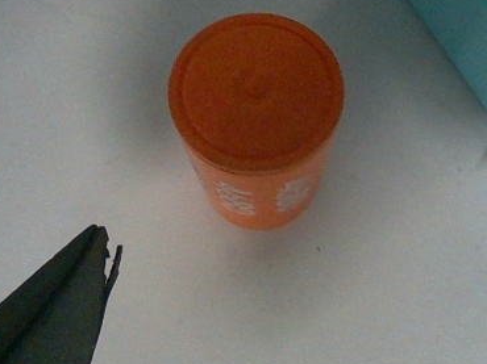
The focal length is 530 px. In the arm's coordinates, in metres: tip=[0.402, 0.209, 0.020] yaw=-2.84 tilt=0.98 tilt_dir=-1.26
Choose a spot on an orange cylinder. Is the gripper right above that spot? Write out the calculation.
Orange cylinder: pixel (257, 80)
Spot straight below the gripper: (275, 296)
Gap right in the image ≈ -0.008 m
Gap up in the image ≈ 0.044 m
Image right, in the arm's axes = (cos(yaw), sin(yaw)) = (cos(-2.84), sin(-2.84)) = (-0.955, -0.297)
Image up, in the arm's axes = (-sin(yaw), cos(yaw)) = (0.297, -0.955)
Move = gap right · image right + gap up · image up = -0.008 · (-0.955, -0.297) + 0.044 · (0.297, -0.955) = (0.021, -0.040) m
Goal = tip + move = (0.402, 0.209) + (0.021, -0.040) = (0.423, 0.169) m
Length of the move = √(0.021² + (-0.040)²) = 0.045 m
Lined up (within 0.02 m)? 0.045 ≥ 0.02, so no
